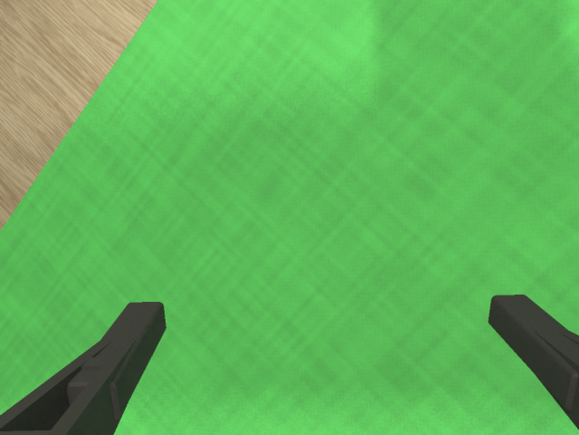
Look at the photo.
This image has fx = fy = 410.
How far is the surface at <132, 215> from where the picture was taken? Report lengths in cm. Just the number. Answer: 17.9
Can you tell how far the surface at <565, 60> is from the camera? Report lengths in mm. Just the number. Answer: 134
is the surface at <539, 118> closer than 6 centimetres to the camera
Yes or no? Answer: no
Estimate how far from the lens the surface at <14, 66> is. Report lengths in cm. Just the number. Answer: 104.0
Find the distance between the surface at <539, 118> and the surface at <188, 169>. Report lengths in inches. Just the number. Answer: 5.2
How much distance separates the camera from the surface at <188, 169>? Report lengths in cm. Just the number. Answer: 17.1
